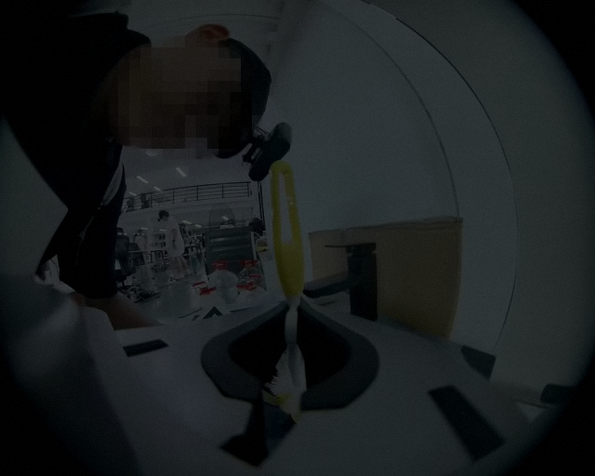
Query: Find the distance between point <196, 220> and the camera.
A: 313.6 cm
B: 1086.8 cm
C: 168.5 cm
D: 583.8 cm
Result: D: 583.8 cm
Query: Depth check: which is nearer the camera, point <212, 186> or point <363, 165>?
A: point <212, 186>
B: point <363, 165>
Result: B: point <363, 165>
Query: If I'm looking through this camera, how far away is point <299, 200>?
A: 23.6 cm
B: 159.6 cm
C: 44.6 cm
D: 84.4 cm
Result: D: 84.4 cm
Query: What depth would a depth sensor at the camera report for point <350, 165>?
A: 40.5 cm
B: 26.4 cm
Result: A: 40.5 cm
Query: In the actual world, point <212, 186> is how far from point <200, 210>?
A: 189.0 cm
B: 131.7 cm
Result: B: 131.7 cm
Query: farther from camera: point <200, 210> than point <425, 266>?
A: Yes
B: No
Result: A: Yes
